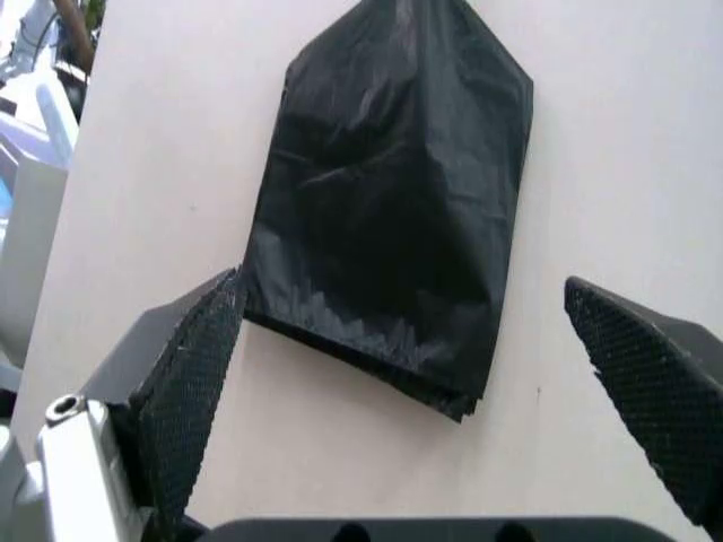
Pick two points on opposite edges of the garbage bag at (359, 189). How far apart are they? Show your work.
True size ≈ 29.7 cm
Opposite edges: (266, 171), (513, 220)
Size in the image = sqrt((513 - 266)^2 + (220 - 171)^2) = 252 px
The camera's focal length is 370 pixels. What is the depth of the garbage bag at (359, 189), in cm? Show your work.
Depth = focal length * true size / size in the image = 370 * 29.7 / 252 = 43.6 cm
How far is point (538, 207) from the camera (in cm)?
39.8
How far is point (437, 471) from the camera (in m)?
0.411
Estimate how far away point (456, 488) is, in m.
0.403
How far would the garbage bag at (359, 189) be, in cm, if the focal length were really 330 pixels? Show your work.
Depth = focal length * true size / size in the image = 330 * 29.7 / 252 = 38.9 cm
